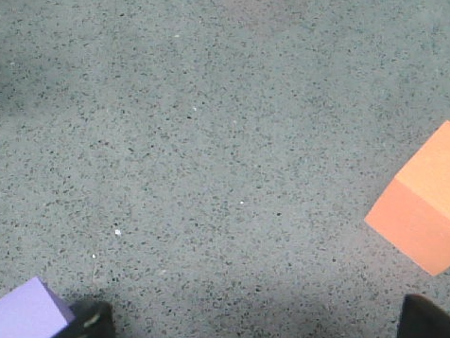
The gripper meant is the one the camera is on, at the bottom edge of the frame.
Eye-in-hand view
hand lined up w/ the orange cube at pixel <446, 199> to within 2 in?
no
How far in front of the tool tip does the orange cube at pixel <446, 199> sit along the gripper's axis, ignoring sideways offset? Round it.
Roughly 16 cm.
